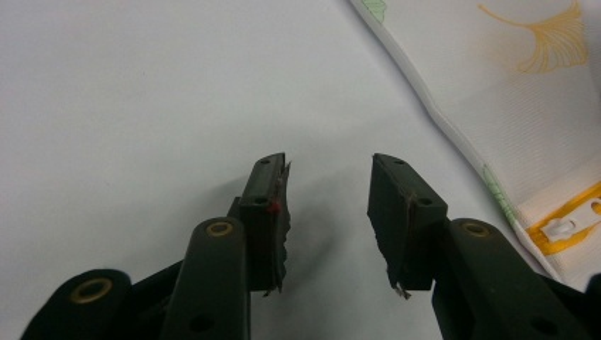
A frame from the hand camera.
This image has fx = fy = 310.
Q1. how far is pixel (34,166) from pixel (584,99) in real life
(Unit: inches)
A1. Close to 10.6 inches.

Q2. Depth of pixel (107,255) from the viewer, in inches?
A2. That's 4.5 inches.

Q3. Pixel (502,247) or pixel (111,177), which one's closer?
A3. The nearer one is pixel (502,247).

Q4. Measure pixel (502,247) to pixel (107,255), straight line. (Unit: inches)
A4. I get 5.0 inches.

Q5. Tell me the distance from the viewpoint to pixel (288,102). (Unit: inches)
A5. Estimated at 5.9 inches.

